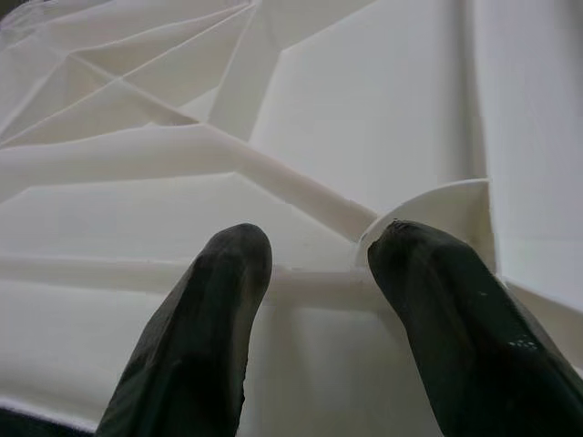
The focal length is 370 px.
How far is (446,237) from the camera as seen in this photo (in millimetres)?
77

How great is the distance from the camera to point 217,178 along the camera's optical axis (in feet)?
0.550

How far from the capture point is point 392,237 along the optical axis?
0.281 ft

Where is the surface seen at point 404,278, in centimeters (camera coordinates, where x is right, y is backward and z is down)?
(2.4, -8.3, 1.4)

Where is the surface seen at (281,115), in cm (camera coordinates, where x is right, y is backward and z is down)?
(-0.7, -17.8, -4.9)

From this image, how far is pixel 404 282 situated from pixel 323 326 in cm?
3.7

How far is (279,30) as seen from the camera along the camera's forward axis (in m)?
0.208

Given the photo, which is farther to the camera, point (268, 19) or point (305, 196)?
point (268, 19)

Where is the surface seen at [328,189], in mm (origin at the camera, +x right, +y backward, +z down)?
(11, -133, -10)

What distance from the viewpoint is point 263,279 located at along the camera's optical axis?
96 millimetres

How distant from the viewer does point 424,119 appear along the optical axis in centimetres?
14.6

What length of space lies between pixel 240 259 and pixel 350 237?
0.181 feet

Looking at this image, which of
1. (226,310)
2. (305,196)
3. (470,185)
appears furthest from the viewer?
(305,196)

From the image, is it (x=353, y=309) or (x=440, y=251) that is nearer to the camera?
(x=440, y=251)

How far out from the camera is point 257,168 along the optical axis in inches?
6.13

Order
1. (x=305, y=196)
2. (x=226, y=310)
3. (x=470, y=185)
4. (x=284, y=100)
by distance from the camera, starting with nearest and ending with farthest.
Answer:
(x=226, y=310)
(x=470, y=185)
(x=305, y=196)
(x=284, y=100)

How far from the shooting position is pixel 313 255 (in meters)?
0.127

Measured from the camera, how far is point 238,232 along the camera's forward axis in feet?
0.308

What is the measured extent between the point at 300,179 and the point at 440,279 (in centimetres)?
8.0

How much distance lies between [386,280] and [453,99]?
3.62 inches

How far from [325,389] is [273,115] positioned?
12.6 cm

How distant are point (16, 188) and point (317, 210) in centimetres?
17.2

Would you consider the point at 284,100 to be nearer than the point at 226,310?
No
